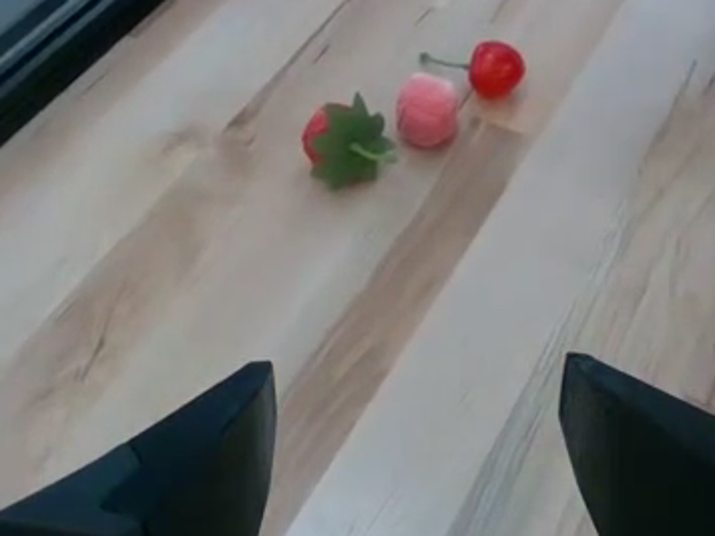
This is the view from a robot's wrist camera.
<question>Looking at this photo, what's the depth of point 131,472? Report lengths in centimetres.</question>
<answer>approximately 6.7 cm</answer>
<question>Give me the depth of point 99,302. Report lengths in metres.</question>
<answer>approximately 0.263 m</answer>
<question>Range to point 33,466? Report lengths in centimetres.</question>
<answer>approximately 22.8 cm</answer>
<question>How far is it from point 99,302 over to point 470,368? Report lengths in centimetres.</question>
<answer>approximately 15.0 cm</answer>
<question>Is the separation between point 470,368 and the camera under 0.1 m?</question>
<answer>no</answer>
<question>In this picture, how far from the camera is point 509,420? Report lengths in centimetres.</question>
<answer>approximately 22.1 cm</answer>
